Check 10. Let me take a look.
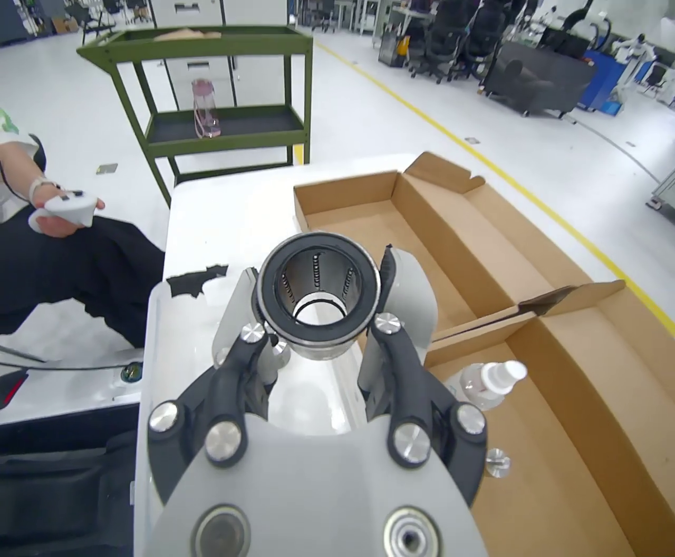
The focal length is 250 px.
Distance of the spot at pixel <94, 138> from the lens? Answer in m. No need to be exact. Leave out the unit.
1.8
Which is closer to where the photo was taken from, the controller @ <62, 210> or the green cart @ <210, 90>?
controller
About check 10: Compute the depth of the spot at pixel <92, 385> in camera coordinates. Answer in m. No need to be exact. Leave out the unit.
0.5
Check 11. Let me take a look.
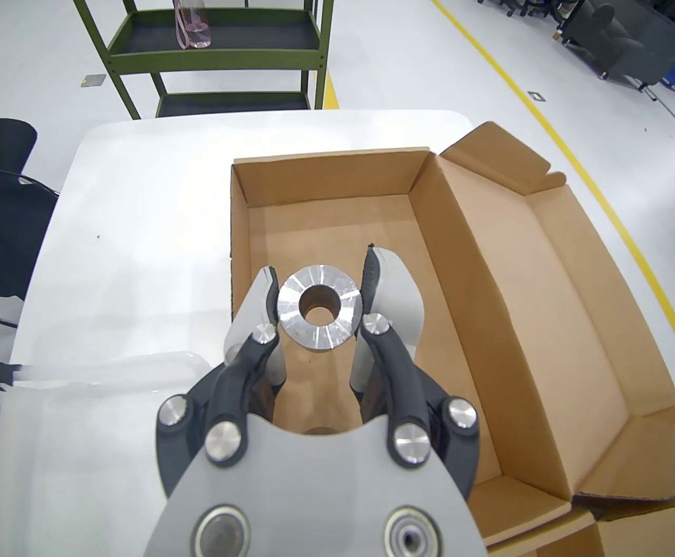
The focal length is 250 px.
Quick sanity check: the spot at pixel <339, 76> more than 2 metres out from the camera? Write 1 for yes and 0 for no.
0
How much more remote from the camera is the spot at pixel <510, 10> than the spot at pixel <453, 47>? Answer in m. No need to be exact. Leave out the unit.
0.5
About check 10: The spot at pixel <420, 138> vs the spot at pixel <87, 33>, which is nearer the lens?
spot at pixel <420, 138>
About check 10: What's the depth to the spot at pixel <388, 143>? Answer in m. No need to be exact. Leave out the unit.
2.0
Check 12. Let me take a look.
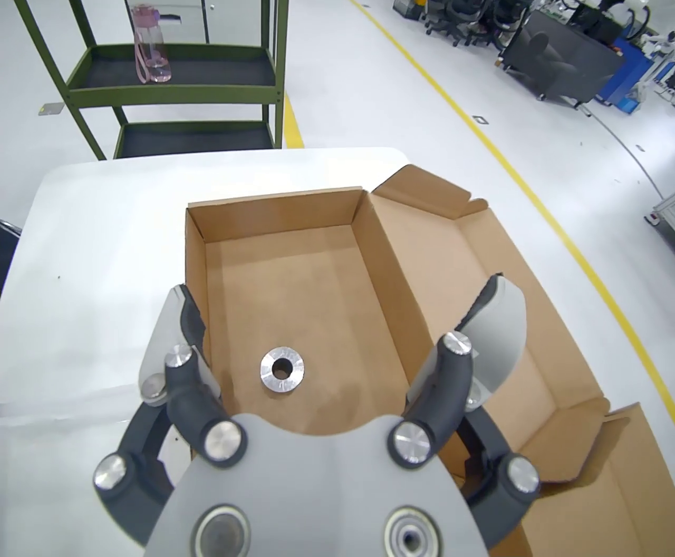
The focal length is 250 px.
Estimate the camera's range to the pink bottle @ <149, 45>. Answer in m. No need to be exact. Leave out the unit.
0.7
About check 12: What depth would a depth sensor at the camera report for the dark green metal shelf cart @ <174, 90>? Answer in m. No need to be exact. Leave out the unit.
0.7
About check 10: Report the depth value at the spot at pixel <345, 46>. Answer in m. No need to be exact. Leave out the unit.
4.3
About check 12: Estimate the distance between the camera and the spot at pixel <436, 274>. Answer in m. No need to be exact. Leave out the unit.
0.3
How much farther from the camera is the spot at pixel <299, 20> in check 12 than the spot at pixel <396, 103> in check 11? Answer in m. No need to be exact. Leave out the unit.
1.0
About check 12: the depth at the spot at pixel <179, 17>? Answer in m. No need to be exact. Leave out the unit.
1.2
